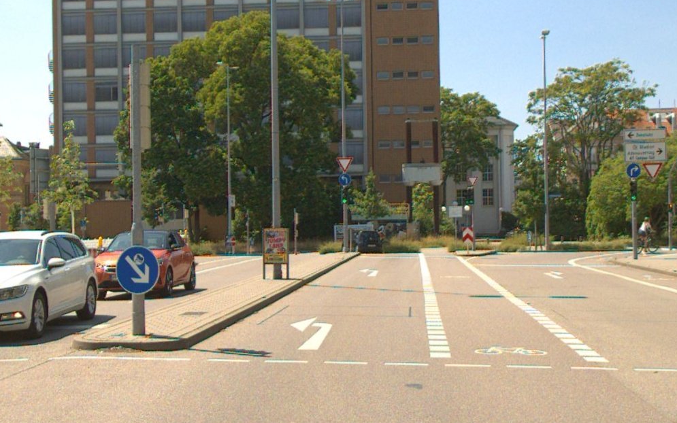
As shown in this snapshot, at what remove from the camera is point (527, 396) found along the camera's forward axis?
1009 centimetres

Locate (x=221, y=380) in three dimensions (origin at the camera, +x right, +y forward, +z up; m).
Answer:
(-1.18, 11.05, -1.63)

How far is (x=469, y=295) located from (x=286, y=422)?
53.6 feet

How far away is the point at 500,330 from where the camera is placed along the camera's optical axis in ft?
53.5

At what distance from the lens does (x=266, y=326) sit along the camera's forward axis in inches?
662

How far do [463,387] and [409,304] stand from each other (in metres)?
11.0

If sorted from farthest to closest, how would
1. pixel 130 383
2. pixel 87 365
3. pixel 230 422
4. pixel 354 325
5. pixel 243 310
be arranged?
1. pixel 243 310
2. pixel 354 325
3. pixel 87 365
4. pixel 130 383
5. pixel 230 422

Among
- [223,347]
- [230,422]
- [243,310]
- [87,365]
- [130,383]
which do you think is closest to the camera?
[230,422]

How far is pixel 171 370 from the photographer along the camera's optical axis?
38.4ft

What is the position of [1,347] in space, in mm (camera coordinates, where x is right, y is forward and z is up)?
(-4456, 14365, -1720)

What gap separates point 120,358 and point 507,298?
1240 centimetres

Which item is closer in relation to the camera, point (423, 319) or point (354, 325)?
point (354, 325)

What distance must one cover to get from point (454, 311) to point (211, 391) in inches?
392

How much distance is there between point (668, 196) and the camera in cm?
8063

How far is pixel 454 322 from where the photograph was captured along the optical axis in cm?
1768

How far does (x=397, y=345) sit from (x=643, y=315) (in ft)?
22.5

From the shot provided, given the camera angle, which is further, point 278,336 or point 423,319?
point 423,319

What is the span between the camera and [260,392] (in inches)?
408

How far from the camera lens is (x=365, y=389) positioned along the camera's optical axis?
34.3 feet

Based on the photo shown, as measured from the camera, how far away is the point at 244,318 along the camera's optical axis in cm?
1789

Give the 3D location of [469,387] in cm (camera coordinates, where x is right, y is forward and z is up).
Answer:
(126, 1065, -163)

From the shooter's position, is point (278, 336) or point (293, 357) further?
point (278, 336)

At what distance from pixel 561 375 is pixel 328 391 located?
2747 millimetres
